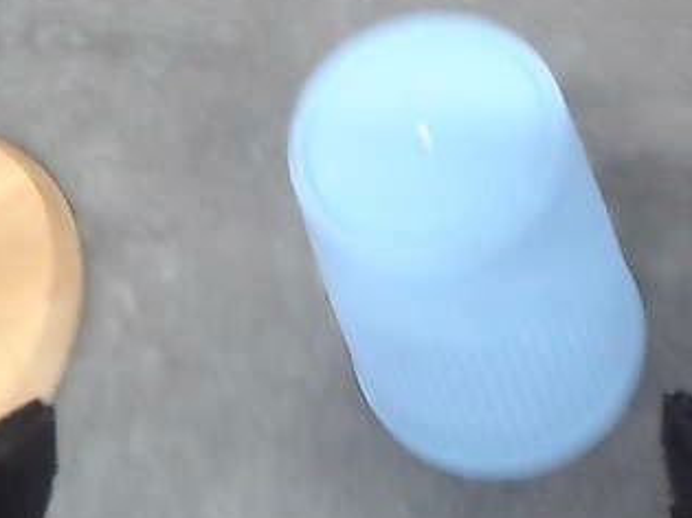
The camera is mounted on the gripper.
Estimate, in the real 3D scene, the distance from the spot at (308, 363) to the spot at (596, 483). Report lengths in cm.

Approximately 8.9cm.

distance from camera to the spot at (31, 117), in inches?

Roughly 14.5in from the viewpoint.

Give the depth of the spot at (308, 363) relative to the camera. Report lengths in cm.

Close to 30.1cm.

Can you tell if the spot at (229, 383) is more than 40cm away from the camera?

No.

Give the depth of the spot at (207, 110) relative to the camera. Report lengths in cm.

Its depth is about 35.0cm.

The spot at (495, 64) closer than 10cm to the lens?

No.

